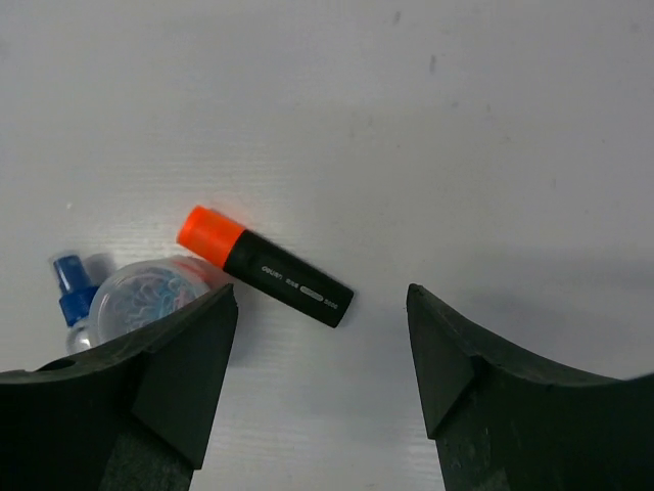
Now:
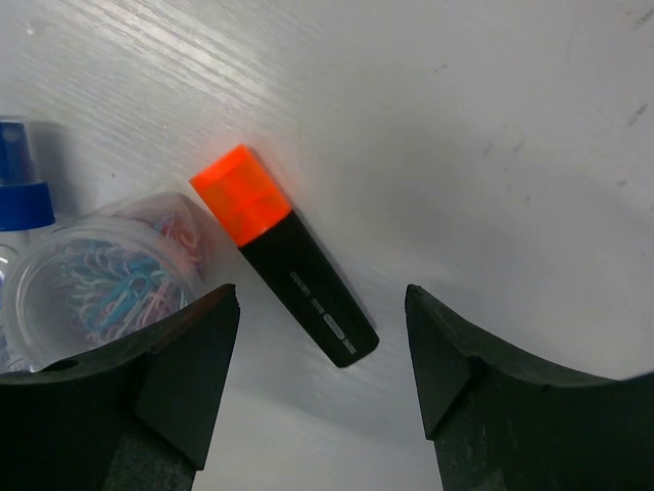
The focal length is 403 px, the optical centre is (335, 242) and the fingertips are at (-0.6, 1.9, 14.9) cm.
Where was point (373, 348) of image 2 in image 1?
[350, 299]
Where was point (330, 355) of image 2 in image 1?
[320, 319]
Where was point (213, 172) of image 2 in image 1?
[185, 229]
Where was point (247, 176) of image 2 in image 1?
[206, 220]
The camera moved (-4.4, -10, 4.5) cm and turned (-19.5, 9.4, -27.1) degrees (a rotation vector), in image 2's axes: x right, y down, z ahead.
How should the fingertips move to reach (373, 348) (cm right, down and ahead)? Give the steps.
Same point in image 1: (350, 299)
Lens distortion: small
Corrected for the turn = (350, 299) rotated by (19.5, -9.4, 27.1) degrees = (290, 150)
Disparity in y = 150 - 348 = -198 px
Pixels from centre = 150 - 242 = -92 px
Depth = (focal length * move down - pixels from centre * move ahead) / disparity = (403 * (-10) - (-92) * 4.5) / (-198) = (-4030 - (-414)) / (-198) = -3616 / (-198) = 18.3 cm
Right of the camera = (x - centre x) * depth / focal length = (373 - 335) * 18.3 / 403 = 1.7 cm
Down from the camera = (y - centre y) * depth / focal length = (348 - 242) * 18.3 / 403 = 4.8 cm
From the fingertips = (right, down, depth) - fingertips = (1.7, 4.8, 18.3) - (-0.6, 1.9, 14.9) = (2.3, 2.9, 3.4) cm
Would the fingertips close on that exact spot? no
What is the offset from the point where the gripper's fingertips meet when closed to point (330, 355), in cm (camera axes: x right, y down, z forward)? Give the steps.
Same point in image 1: (320, 319)
Lens distortion: small
Corrected for the turn = (320, 319) rotated by (19.5, -9.4, 27.1) degrees = (253, 154)
Disparity in y = 154 - 355 = -201 px
Pixels from centre = 154 - 242 = -88 px
Depth = (focal length * move down - pixels from centre * move ahead) / disparity = (403 * (-10) - (-88) * 4.5) / (-201) = (-4030 - (-396)) / (-201) = -3634 / (-201) = 18.1 cm
Right of the camera = (x - centre x) * depth / focal length = (330 - 335) * 18.1 / 403 = -0.2 cm
Down from the camera = (y - centre y) * depth / focal length = (355 - 242) * 18.1 / 403 = 5.1 cm
From the fingertips = (right, down, depth) - fingertips = (-0.2, 5.1, 18.1) - (-0.6, 1.9, 14.9) = (0.4, 3.2, 3.2) cm
Would the fingertips close on that exact spot? no
